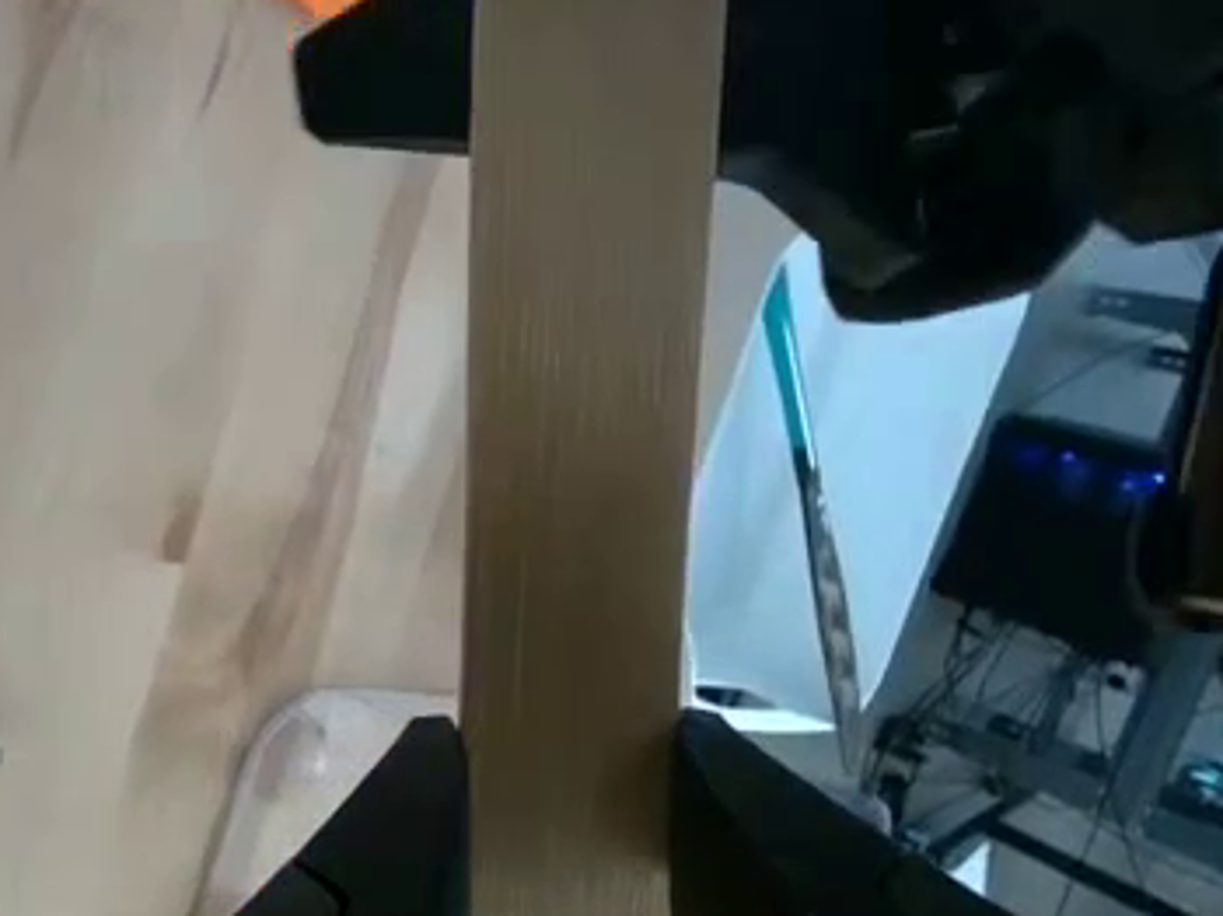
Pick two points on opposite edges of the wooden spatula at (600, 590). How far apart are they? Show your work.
True size ≈ 1.9 cm
Opposite edges: (466, 590), (683, 590)
Size in pixels = 683 − 466 = 217 px
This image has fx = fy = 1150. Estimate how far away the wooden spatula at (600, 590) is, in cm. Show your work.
Distance = focal length × true size / size in pixels = 1150 × 1.9 / 217 = 10.1 cm
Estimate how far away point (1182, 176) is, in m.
0.128
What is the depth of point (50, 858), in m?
0.320
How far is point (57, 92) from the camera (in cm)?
25.4
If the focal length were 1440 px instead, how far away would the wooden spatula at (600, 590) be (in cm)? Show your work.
Distance = focal length × true size / size in pixels = 1440 × 1.9 / 217 = 12.6 cm
